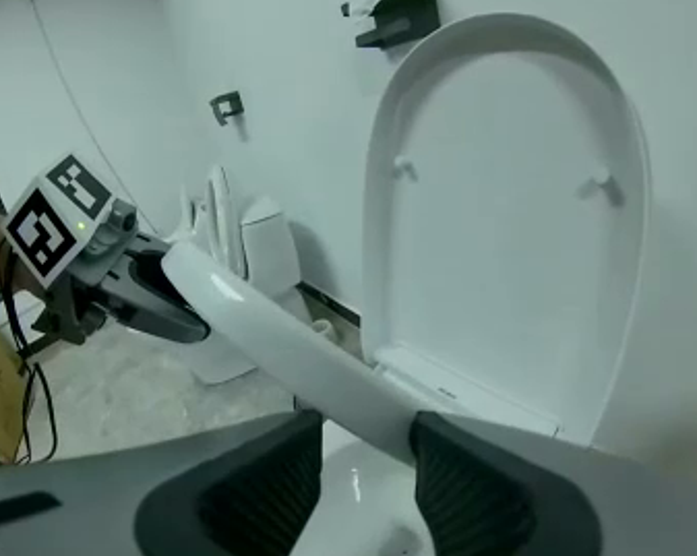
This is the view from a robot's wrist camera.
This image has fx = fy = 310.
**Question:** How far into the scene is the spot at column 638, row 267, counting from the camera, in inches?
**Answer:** 9 in

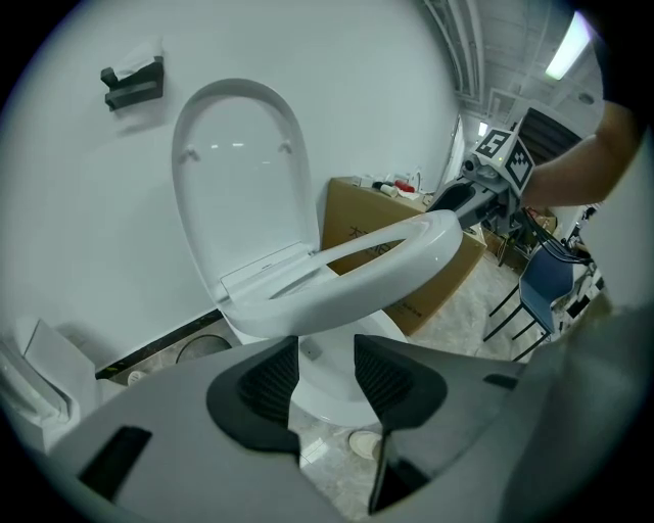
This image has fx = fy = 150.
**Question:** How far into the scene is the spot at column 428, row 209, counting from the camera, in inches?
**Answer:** 9 in

